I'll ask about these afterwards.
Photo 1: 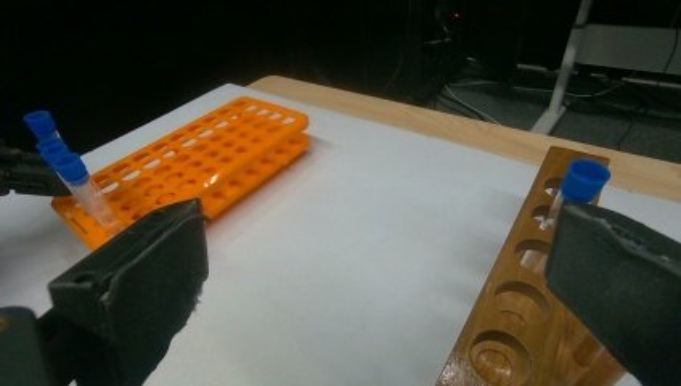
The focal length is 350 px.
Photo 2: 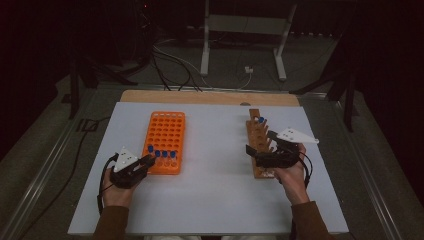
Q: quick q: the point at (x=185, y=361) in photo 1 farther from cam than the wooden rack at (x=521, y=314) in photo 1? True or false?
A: true
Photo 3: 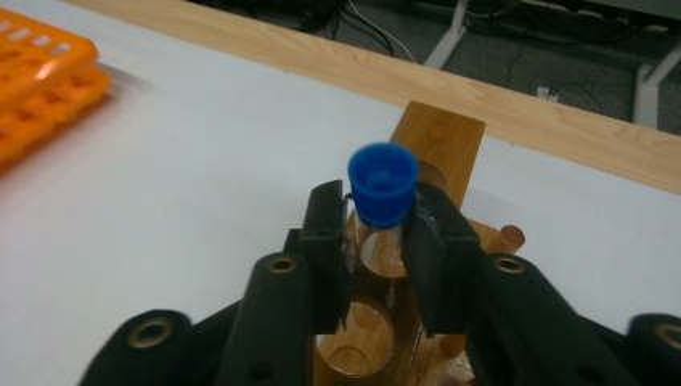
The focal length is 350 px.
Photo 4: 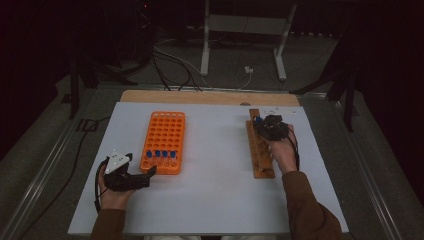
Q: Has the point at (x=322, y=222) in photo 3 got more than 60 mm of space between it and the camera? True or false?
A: true
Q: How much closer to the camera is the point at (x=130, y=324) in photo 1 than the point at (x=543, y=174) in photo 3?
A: 189 mm
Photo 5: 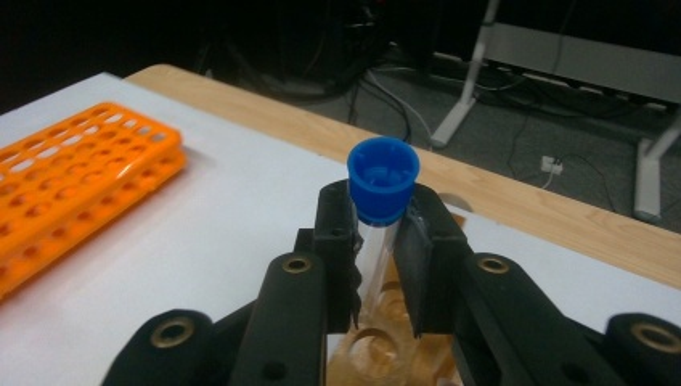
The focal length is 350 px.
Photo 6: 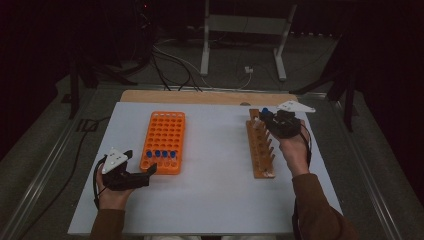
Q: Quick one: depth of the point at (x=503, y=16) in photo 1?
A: 1522 mm
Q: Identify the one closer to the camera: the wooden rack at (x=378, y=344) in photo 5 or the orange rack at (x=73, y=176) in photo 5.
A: the wooden rack
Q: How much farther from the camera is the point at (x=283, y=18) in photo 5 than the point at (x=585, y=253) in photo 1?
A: 1339 mm
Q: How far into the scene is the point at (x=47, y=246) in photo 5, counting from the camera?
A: 278 mm
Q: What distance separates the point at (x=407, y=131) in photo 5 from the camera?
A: 1558 mm
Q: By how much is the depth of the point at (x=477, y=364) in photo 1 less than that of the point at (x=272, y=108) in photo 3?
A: 142 mm
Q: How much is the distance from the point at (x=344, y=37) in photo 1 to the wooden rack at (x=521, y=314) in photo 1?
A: 1550 mm
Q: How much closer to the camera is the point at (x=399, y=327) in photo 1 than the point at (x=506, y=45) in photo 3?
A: 1262 mm
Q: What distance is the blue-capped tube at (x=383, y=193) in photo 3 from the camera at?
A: 79 mm
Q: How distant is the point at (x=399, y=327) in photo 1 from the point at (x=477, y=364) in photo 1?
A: 103 mm
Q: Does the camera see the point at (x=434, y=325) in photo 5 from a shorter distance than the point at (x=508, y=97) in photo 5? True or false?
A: true
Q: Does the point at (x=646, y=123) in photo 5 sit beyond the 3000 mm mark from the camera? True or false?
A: false
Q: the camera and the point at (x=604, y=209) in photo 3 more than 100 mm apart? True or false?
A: true
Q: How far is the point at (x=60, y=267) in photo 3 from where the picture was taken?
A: 199 mm
